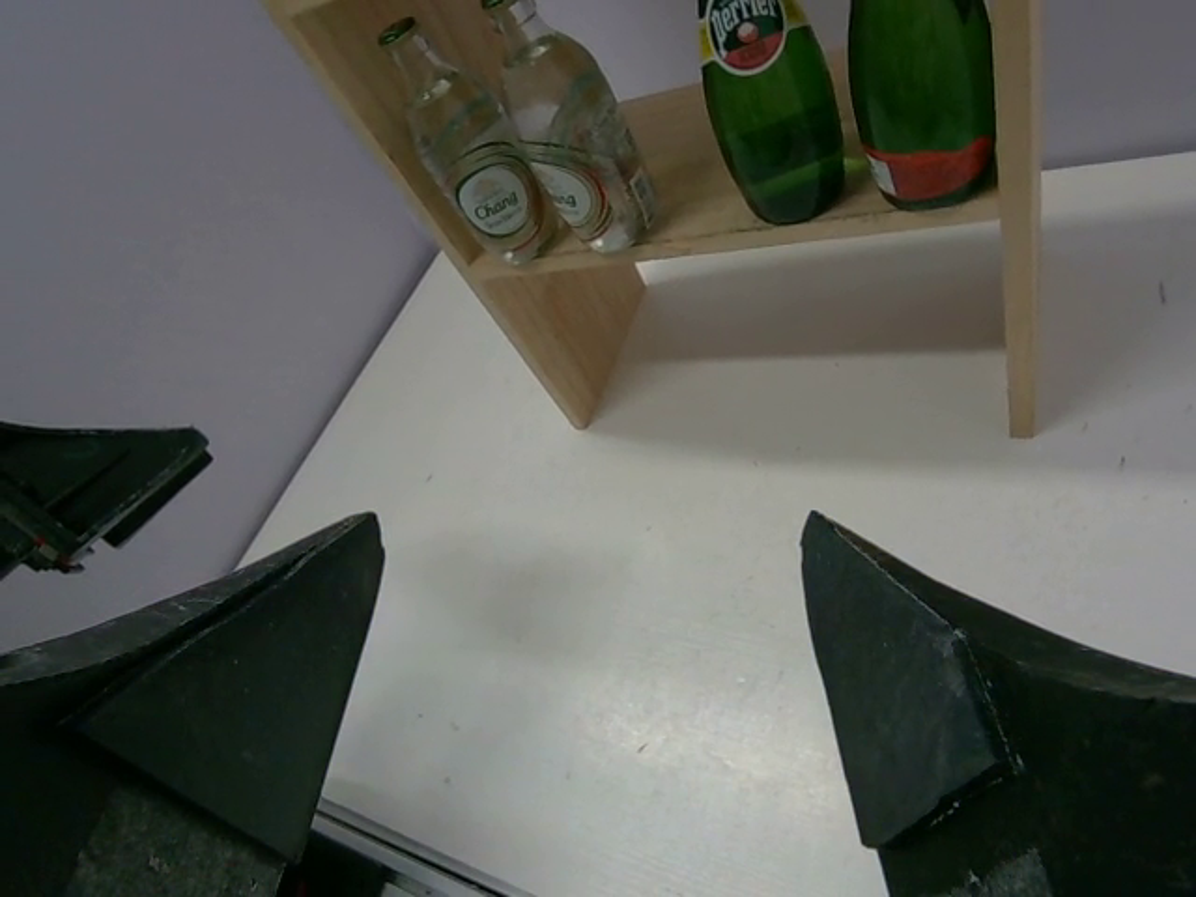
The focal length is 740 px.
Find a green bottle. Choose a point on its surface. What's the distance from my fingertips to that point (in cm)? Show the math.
Where the fingertips would meet: pixel (586, 536), depth ≈ 14.9 cm
Green bottle: pixel (920, 55), depth ≈ 34.1 cm
Ahead = object depth - fingertip depth = 34.1 - 14.9 = 19.2 cm
Right of the fingertips ≈ 14.9 cm
Down from the fingertips ≈ -20.1 cm
Total distance = √(ahead² + right² + down²) = √(19.2² + 14.9² + (-20.1)²) = 31.5 cm
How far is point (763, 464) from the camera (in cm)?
61.2
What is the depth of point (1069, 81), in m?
0.62
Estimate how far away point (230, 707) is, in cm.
9.4
